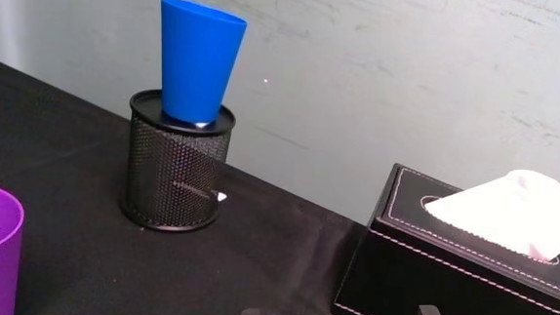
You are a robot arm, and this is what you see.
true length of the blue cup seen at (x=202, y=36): 0.092 m.
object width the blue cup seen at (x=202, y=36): 0.050 m.
